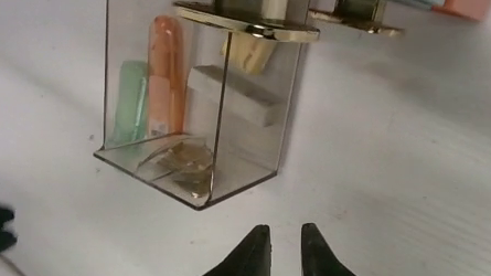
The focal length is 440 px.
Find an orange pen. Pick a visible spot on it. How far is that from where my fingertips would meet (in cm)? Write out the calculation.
Where the fingertips would meet: pixel (285, 234), depth ≈ 14.9 cm
Orange pen: pixel (164, 107), depth ≈ 28.3 cm
Ahead = object depth − fingertip depth = 28.3 − 14.9 = 13.4 cm
Right of the fingertips ≈ -8.3 cm
Down from the fingertips ≈ -6.5 cm
Total distance = √(ahead² + right² + down²) = √(13.4² + (-8.3)² + (-6.5)²) = 17.0 cm
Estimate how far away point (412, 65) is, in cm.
20.8
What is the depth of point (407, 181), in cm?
22.3
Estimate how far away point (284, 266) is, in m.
0.28
